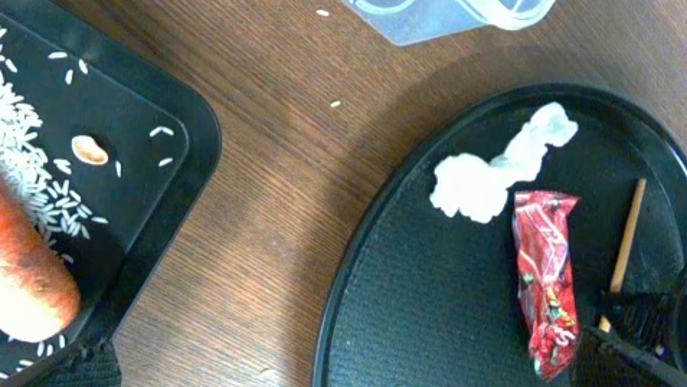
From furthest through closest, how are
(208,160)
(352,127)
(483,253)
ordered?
(483,253), (352,127), (208,160)

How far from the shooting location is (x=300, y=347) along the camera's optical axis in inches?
10.48

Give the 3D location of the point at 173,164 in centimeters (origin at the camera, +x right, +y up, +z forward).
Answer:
(-8.3, 1.4, 22.8)

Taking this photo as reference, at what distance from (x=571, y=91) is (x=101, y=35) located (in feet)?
0.931

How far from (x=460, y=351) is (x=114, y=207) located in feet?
0.739

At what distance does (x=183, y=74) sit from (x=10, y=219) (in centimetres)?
9.8

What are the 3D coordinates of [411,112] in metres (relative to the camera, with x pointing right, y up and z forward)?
(0.041, 0.049, 0.283)

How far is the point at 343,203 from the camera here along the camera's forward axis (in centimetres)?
26.9

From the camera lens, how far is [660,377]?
0.230 ft

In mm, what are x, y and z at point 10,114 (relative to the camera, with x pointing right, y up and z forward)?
(-142, 34, 200)

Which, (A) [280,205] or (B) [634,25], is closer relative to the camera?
(A) [280,205]

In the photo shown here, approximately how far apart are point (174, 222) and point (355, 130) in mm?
111

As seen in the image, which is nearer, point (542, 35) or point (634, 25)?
point (542, 35)

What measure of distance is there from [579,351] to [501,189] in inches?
8.61

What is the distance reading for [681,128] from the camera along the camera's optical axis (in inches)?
15.26

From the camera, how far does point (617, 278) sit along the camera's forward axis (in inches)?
14.10

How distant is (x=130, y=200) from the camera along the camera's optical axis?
22.2 centimetres

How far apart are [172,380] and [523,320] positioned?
0.757 ft

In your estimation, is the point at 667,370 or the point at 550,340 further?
the point at 550,340

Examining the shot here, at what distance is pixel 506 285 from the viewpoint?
1.044ft

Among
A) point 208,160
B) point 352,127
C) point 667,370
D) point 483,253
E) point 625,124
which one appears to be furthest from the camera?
point 625,124

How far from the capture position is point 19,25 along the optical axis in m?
0.199

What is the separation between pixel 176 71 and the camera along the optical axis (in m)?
0.229
